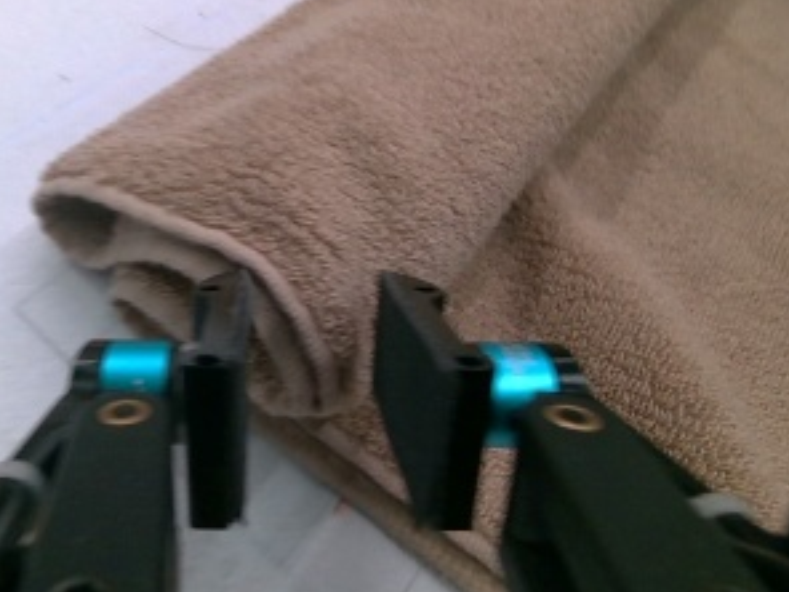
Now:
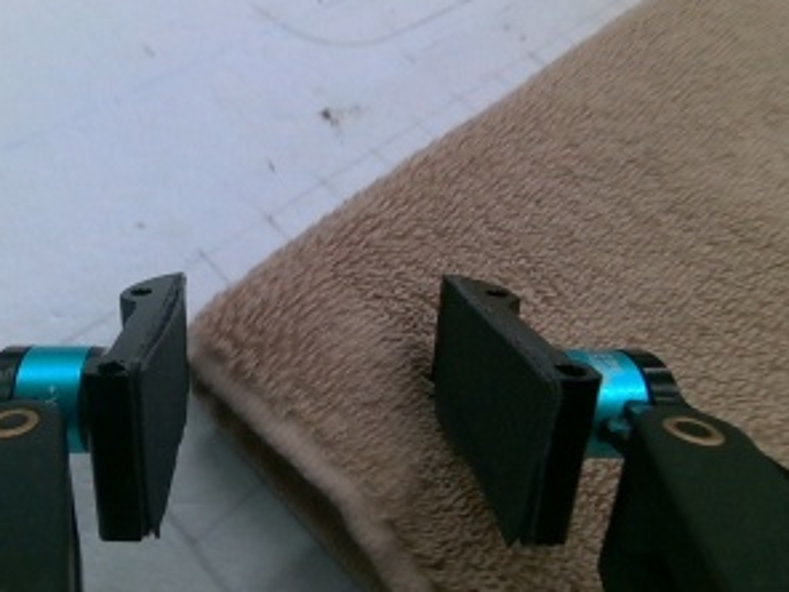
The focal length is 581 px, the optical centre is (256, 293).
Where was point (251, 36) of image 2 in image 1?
[148, 53]
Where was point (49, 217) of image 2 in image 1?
[0, 215]
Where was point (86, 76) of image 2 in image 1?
[16, 104]
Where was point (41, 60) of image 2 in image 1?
out of view
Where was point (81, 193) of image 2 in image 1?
[23, 193]
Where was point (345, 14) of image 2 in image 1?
[224, 24]
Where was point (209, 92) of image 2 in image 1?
[117, 102]
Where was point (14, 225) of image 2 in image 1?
out of view
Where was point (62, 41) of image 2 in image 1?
out of view
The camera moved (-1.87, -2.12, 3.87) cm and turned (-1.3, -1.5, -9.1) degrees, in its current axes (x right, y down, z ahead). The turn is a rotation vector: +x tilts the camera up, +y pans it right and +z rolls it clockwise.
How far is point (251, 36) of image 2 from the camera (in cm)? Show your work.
In image 1: (148, 53)
Lens distortion: small
Corrected for the turn = (148, 53) rotated by (1.3, 1.5, 9.1) degrees = (203, 25)
Disparity in x = 203 - 251 = -48 px
Pixels from centre = 203 - 256 = -53 px
Depth = (focal length × move right - pixels from centre × move ahead) / disparity = (581 × (-1.87) - (-53) × 3.87) / (-48) = (-1086.47 - (-205.11)) / (-48) = -881.36 / (-48) = 18.4 cm
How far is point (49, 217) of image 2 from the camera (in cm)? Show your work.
In image 1: (0, 215)
Lens distortion: small
Corrected for the turn = (0, 215) rotated by (1.3, 1.5, 9.1) degrees = (33, 164)
Disparity in y = 164 - 217 = -53 px
Pixels from centre = 164 - 293 = -129 px
Depth = (focal length × move down - pixels from centre × move ahead) / disparity = (581 × (-2.12) - (-129) × 3.87) / (-53) = (-1231.72 - (-499.23)) / (-53) = -732.49 / (-53) = 13.8 cm
